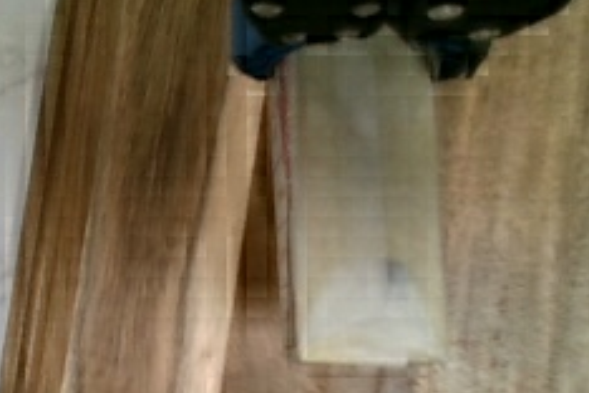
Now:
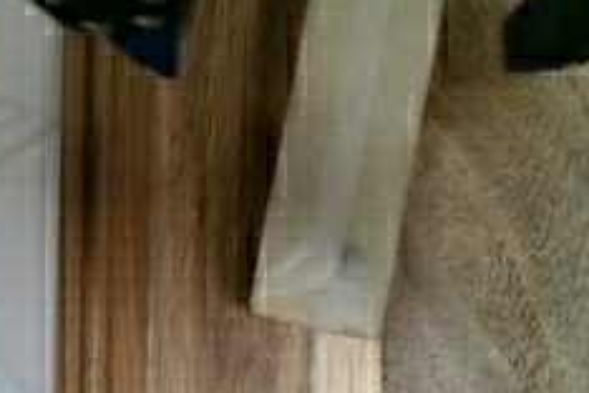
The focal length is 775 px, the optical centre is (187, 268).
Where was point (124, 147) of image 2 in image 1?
[87, 92]
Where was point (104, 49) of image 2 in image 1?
[83, 20]
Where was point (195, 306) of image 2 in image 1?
[120, 209]
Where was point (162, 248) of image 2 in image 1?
[103, 166]
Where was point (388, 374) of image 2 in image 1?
[243, 271]
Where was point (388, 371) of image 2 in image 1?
[243, 269]
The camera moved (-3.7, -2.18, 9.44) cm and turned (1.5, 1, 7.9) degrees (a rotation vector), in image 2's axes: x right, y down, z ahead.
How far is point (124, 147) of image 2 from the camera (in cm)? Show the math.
Same point in image 1: (87, 92)
Lens distortion: small
With the camera's turn undone = (87, 92) rotated by (-1.5, -1, -7.9) degrees = (52, 129)
Shift in x = 52 - 124 = -72 px
Pixels from centre = 52 - 187 = -135 px
Depth = (focal length * move right - pixels from centre * move ahead) / shift = (775 * (-3.7) - (-135) * 9.44) / (-72) = (-2867.5 - (-1274.4)) / (-72) = -1593.1 / (-72) = 22.1 cm
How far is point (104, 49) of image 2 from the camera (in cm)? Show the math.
Same point in image 1: (83, 20)
Lens distortion: small
With the camera's turn undone = (83, 20) rotated by (-1.5, -1, -7.9) degrees = (39, 59)
Shift in x = 39 - 104 = -65 px
Pixels from centre = 39 - 187 = -148 px
Depth = (focal length * move right - pixels from centre * move ahead) / shift = (775 * (-3.7) - (-148) * 9.44) / (-65) = (-2867.5 - (-1397.12)) / (-65) = -1470.38 / (-65) = 22.6 cm
